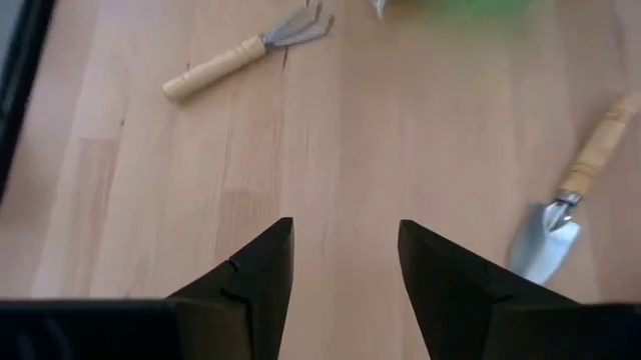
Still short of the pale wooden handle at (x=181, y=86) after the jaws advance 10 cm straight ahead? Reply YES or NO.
YES
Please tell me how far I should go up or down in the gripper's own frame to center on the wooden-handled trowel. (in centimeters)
6.8 cm down
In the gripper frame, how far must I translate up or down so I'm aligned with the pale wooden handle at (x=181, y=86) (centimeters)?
3.3 cm up
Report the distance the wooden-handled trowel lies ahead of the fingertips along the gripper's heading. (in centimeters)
11.4 cm
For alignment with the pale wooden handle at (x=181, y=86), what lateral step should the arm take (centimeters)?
12.5 cm to the left
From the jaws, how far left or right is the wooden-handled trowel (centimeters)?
15.8 cm to the right
